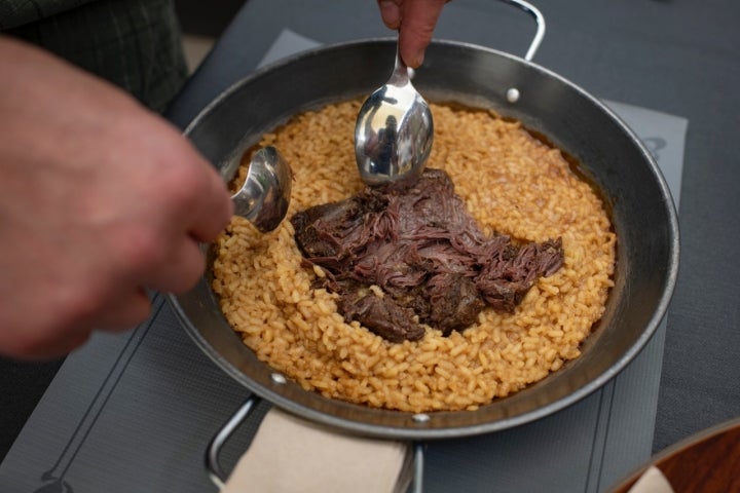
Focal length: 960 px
### Figure out the length of the shredded meat. (Unit: inches)
6

### the silver spoon @ (394, 131) how wide
(Unit: inches)
2

### Kindly provide the distance between the silver spoon @ (394, 131) and the shredded meat @ (416, 259). (Unit: inches)
3

